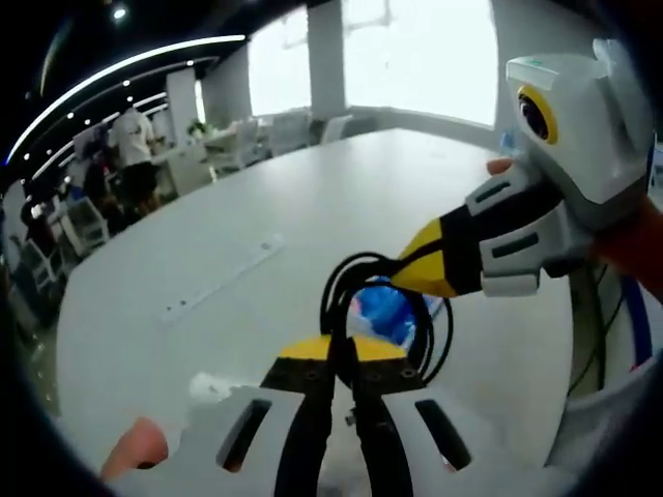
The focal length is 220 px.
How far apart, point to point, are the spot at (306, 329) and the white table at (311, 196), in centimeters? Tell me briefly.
About 40.9 cm apart.
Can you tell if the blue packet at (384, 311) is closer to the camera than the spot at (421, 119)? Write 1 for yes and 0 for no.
1
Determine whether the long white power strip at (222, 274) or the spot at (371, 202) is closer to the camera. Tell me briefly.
Closer: the long white power strip at (222, 274)
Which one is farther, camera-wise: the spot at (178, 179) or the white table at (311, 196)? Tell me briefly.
Farther: the spot at (178, 179)
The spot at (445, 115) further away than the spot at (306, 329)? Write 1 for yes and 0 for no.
1
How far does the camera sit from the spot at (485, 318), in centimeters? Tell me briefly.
26.3 cm, roughly.
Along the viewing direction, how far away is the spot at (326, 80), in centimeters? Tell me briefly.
228.1 cm, roughly.
